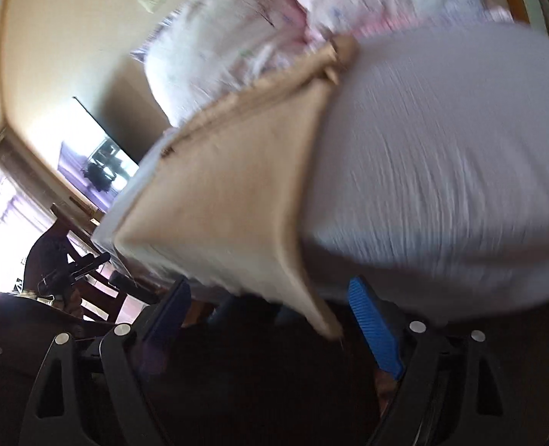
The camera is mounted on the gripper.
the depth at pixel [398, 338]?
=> Roughly 2.5 in
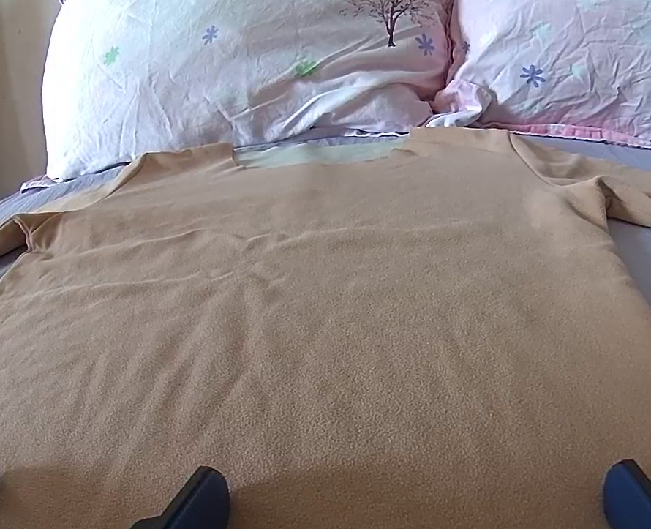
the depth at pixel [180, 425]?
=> Roughly 5.1 in
